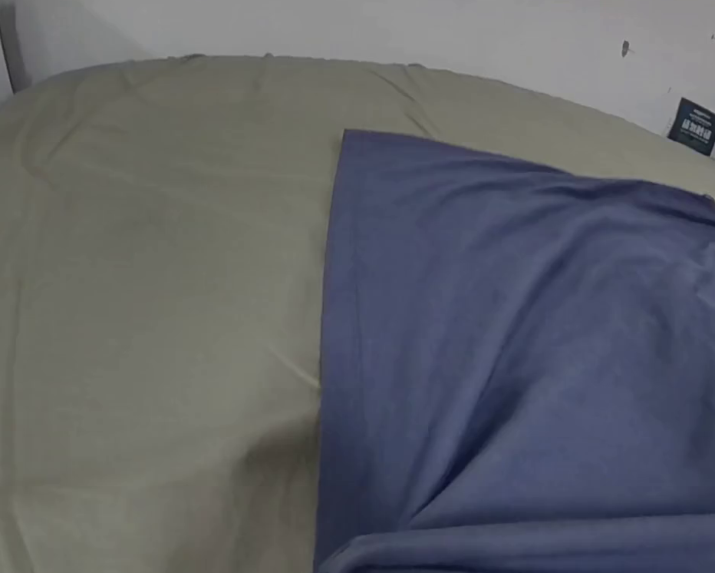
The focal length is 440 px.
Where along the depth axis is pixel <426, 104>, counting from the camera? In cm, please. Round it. around 62 centimetres
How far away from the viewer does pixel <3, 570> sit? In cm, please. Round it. around 11 centimetres
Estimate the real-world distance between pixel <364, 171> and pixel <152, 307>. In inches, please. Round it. around 9 inches
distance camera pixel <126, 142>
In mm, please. around 436 millimetres
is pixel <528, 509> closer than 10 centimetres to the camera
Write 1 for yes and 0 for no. 0
